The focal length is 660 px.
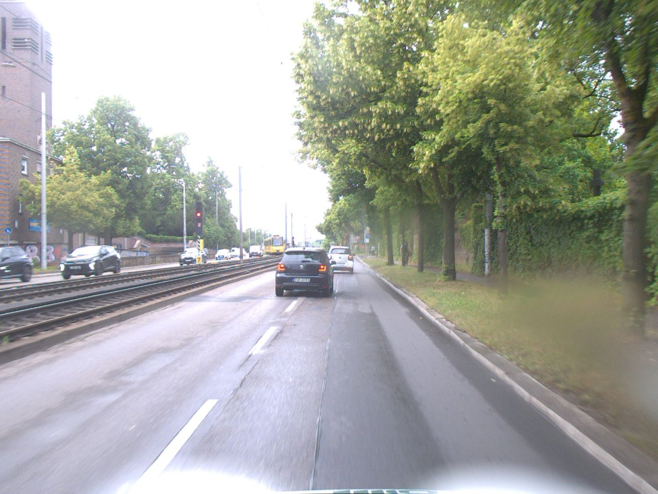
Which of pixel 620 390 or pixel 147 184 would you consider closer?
pixel 620 390

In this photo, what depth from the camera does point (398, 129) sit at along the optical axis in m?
20.2

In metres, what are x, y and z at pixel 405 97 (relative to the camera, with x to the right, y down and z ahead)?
(2.37, -4.41, 20.54)

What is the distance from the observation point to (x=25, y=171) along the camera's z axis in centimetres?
5617

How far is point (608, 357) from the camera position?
7718 mm

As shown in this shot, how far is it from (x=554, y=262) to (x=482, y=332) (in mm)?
12406

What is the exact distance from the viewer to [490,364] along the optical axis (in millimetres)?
8455

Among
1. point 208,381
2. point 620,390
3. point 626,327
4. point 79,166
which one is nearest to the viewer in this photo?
point 620,390

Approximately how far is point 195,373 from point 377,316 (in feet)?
22.2

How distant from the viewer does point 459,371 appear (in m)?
8.15

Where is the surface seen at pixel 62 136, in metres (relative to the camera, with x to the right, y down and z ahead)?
(-25.45, -10.09, 64.32)

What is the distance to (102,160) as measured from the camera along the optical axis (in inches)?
2469

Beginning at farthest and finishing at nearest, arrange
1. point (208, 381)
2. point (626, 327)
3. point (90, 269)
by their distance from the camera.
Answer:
point (90, 269) → point (626, 327) → point (208, 381)

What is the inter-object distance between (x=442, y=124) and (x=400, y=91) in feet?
5.42

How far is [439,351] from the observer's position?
9559mm

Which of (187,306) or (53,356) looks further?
(187,306)

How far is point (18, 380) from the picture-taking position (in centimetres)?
767

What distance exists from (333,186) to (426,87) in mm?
27538

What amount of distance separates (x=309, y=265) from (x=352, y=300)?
180 cm

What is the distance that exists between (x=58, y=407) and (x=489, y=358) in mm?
5204

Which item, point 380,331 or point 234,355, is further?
point 380,331

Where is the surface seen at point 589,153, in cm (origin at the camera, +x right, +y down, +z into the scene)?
(2051, -700, 5150)

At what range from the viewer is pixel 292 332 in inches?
454
